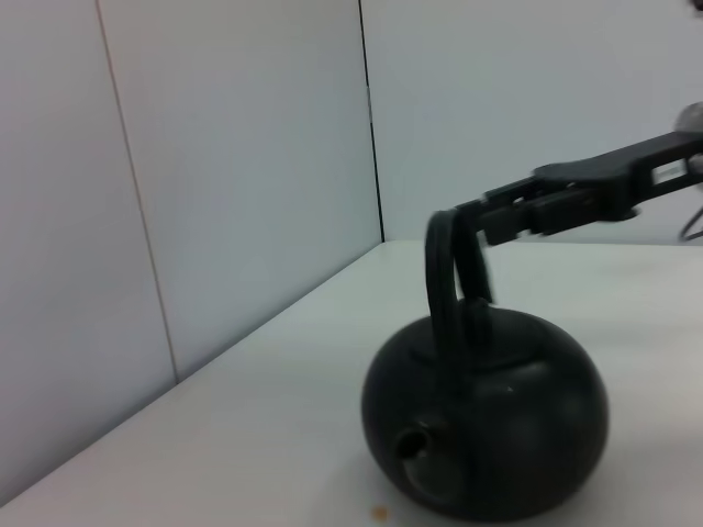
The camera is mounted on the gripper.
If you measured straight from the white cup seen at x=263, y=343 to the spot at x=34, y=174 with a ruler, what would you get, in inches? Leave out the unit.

Not in frame.

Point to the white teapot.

No white teapot in view.

At which pixel can you see the handle, and how far away, in inches?

x=447, y=273, 13.2 inches

Locate the teapot and estimate the distance from the camera (inches).

x=490, y=422, 12.4 inches

